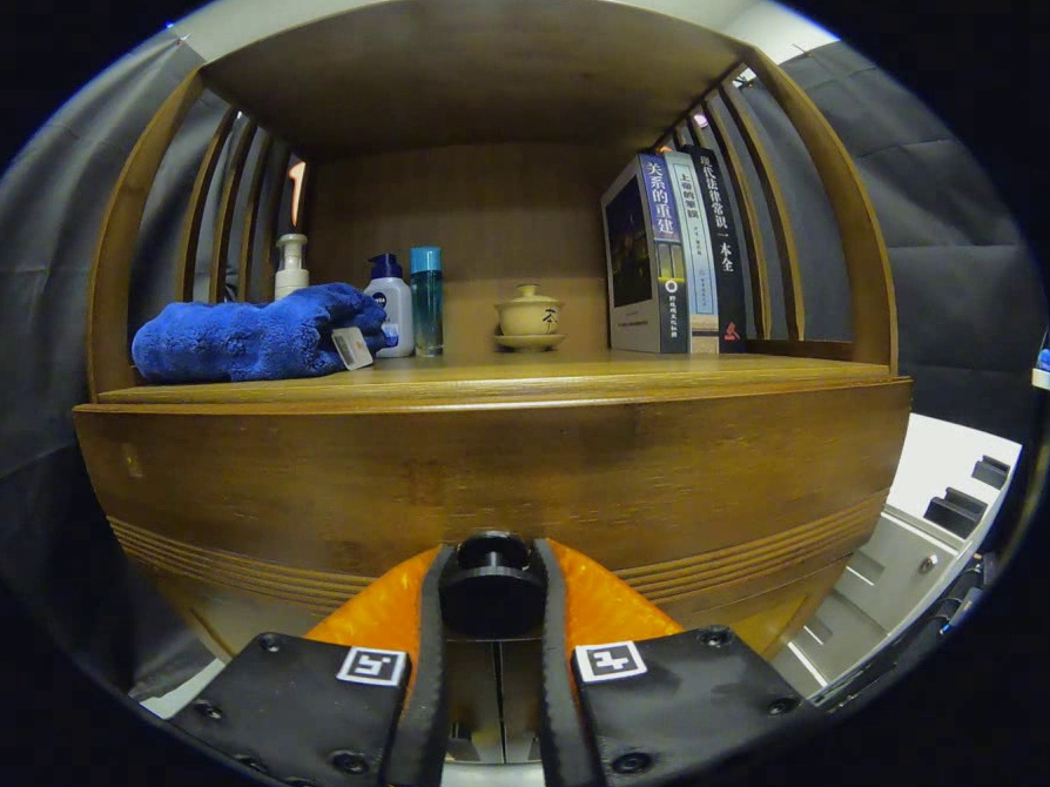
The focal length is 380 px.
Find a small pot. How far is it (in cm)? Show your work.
Position in the image: (529, 314)
Opposite edges: (497, 310), (559, 310)
Size in the image = 559 - 497 = 62 px
Physical size ≈ 7.2 cm
Distance = focal length × physical size / size in the image = 380 × 7.2 / 62 = 44.1 cm
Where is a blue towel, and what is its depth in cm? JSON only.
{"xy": [231, 341], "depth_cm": 19.4}
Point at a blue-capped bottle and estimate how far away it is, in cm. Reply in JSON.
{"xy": [424, 253], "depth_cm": 41.5}
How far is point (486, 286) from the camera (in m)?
0.510
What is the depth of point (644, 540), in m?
0.168
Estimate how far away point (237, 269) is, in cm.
33.6
